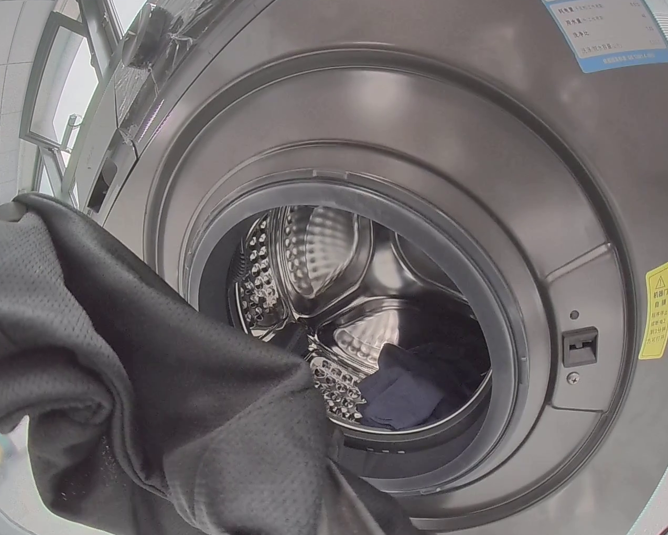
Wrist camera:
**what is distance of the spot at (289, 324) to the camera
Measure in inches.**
22.8in from the camera.

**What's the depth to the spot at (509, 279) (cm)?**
I'd say 13.6cm.

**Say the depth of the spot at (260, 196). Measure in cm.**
Approximately 18.0cm.

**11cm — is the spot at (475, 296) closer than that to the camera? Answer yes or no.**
No.

